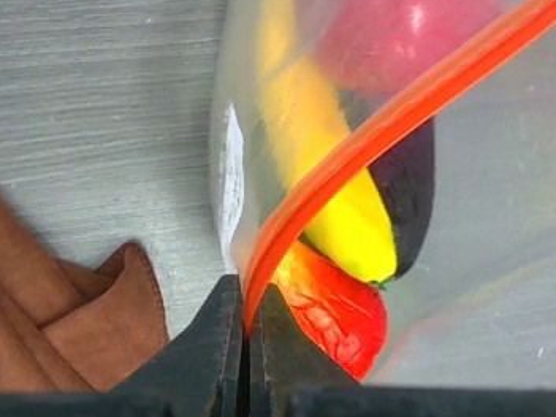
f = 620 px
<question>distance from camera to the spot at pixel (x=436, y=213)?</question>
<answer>Approximately 41.9 cm.</answer>
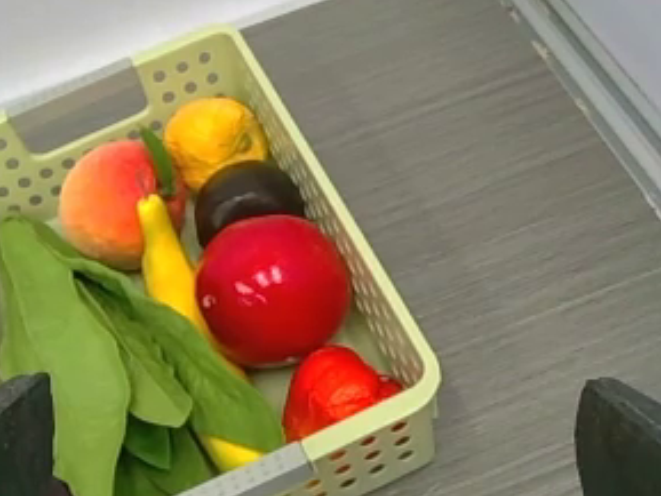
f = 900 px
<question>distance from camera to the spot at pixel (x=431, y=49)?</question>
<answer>Approximately 63.1 cm.</answer>
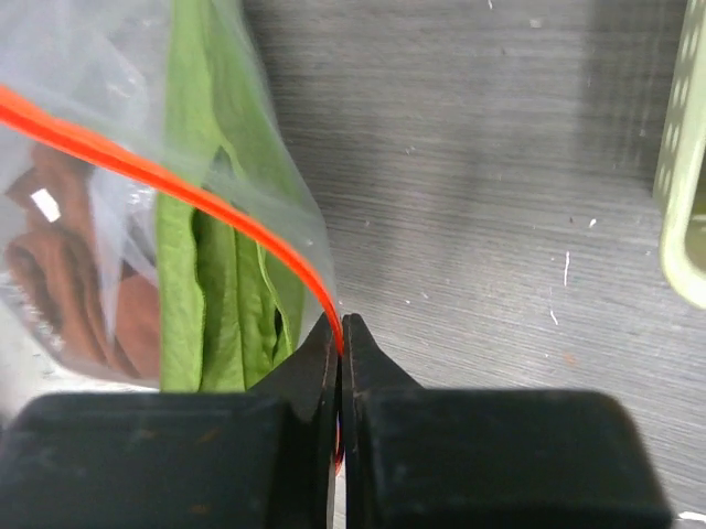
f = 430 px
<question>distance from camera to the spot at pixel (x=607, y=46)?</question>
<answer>Approximately 17.6 cm.</answer>
